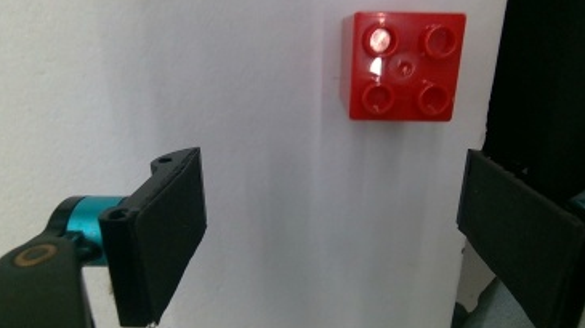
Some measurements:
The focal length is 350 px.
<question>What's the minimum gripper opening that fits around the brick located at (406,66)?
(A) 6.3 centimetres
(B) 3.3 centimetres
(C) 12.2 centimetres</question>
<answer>(B)</answer>
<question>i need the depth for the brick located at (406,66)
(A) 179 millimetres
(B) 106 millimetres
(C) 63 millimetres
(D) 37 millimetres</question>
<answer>(B)</answer>
